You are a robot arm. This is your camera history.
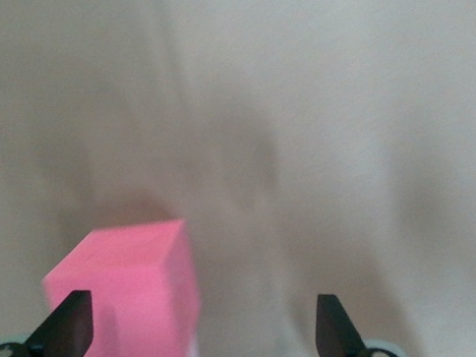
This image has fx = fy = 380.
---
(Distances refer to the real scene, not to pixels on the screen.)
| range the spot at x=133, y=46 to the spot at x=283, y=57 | 8 cm |
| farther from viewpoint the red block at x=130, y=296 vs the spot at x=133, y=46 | The spot at x=133, y=46 |
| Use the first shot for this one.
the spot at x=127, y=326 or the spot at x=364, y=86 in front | The spot at x=127, y=326 |
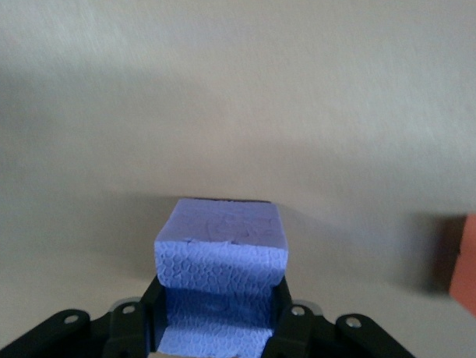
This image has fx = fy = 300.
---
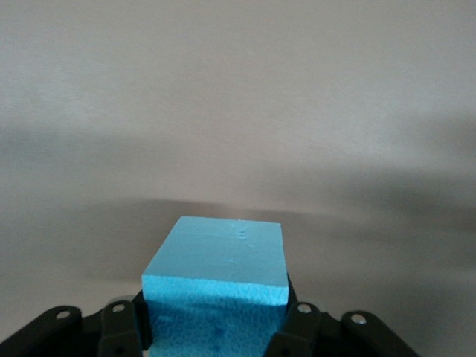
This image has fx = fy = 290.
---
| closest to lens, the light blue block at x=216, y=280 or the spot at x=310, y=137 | The light blue block at x=216, y=280 |
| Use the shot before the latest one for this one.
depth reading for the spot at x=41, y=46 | 17 cm |
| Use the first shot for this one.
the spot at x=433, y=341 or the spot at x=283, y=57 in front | The spot at x=283, y=57 |
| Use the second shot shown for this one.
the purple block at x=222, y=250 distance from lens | 13 cm |
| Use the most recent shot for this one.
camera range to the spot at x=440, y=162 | 25 cm |
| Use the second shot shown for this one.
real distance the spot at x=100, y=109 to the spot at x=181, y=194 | 7 cm |
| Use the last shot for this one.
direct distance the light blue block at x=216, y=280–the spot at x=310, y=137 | 16 cm |
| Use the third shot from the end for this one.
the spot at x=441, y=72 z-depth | 21 cm |
